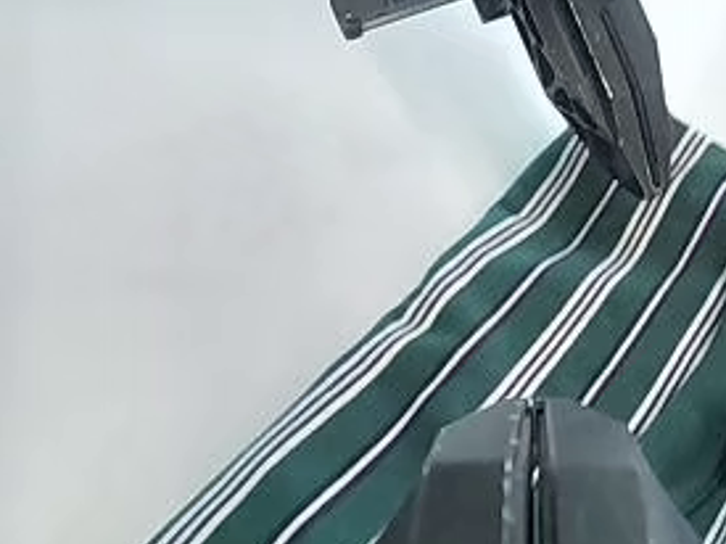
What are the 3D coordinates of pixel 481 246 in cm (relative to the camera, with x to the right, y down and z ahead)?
(4.2, -0.9, 28.3)

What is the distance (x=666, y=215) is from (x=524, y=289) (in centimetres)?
7.1

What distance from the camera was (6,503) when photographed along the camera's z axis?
21.9 centimetres

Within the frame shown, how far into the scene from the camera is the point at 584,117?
0.884 ft

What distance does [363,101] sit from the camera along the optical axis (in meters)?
0.364

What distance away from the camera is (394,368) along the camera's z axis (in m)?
0.236

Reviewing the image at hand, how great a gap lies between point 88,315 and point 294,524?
0.369 ft

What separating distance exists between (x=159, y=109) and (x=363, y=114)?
0.263ft

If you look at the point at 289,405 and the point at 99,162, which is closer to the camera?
the point at 289,405

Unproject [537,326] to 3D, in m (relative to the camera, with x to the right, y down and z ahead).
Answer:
(0.055, 0.017, 0.251)

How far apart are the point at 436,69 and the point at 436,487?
334mm

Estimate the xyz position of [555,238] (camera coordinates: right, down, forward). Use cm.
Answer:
(6.8, -1.2, 28.4)

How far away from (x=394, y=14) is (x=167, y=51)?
0.429 ft

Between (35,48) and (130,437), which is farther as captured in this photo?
(35,48)

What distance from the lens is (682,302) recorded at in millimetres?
257

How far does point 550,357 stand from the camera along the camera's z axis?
0.786 feet

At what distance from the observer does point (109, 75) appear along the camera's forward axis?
374mm

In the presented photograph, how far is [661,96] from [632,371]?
0.090 metres

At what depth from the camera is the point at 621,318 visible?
9.94 inches

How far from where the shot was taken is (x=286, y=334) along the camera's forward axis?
0.856 ft

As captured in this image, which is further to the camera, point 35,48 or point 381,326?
point 35,48
